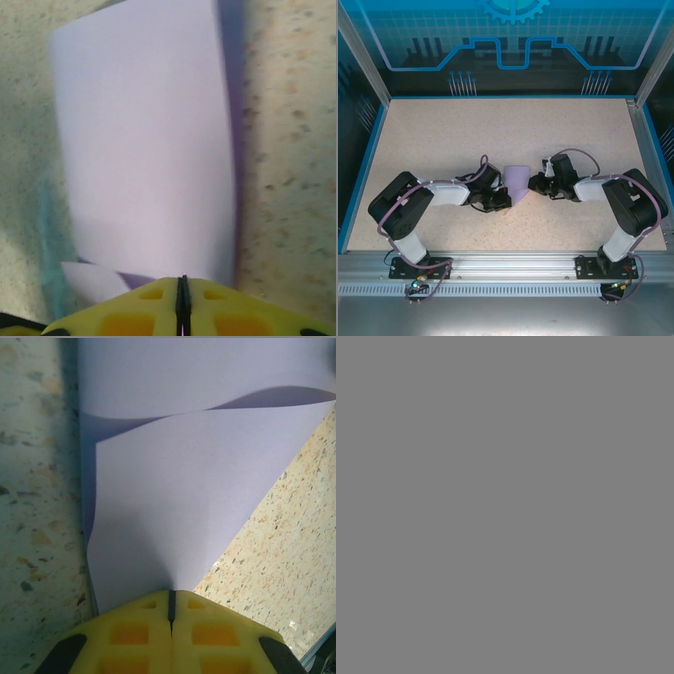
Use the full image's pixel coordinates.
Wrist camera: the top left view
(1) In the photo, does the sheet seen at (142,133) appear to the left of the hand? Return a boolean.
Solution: True
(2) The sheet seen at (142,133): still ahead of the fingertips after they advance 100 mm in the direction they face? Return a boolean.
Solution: False
